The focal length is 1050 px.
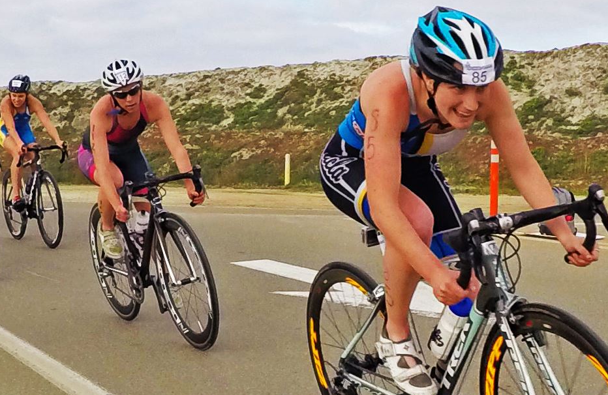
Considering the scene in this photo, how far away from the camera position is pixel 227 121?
48585mm

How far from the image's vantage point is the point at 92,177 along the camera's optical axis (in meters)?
7.56

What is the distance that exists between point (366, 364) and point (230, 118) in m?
44.6

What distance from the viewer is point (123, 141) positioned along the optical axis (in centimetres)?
807

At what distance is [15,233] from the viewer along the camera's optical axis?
13.5m

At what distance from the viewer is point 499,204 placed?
2075 cm

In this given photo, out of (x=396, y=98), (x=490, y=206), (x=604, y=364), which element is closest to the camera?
(x=604, y=364)

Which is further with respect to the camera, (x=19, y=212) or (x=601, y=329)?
(x=19, y=212)

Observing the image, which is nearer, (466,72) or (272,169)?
(466,72)

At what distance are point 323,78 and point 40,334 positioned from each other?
43.7m

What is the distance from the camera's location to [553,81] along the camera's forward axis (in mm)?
45000

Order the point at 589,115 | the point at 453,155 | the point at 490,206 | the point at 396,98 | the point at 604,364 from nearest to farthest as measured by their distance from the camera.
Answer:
the point at 604,364 → the point at 396,98 → the point at 490,206 → the point at 453,155 → the point at 589,115

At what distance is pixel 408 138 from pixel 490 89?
41 centimetres

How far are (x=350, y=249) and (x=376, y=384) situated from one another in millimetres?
7973

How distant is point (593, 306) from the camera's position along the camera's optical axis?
8.50m

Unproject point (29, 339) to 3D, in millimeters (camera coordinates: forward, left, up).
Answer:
(7260, 1932, -1002)

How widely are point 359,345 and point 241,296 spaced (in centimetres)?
446

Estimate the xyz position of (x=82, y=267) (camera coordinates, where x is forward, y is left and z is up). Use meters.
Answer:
(10.89, 2.32, -0.74)

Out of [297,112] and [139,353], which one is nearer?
[139,353]

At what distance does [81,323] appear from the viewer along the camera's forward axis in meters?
7.91

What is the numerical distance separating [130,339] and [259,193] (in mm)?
18153

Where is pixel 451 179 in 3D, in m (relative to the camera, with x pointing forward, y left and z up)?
(26.90, -3.61, 0.43)

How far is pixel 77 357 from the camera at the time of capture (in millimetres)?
6721
